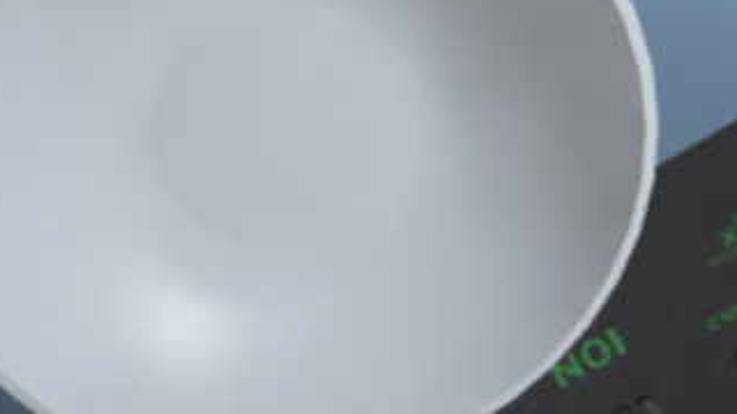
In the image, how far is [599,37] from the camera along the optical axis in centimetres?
21.2

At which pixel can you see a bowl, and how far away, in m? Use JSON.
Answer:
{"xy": [275, 136], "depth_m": 0.246}

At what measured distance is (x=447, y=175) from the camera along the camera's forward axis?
0.258 metres

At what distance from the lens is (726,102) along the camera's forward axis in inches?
10.49

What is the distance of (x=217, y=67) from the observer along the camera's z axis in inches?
9.22

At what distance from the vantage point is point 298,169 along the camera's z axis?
251mm

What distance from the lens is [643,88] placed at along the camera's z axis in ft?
0.689

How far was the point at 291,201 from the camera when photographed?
0.839 ft

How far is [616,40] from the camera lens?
208mm
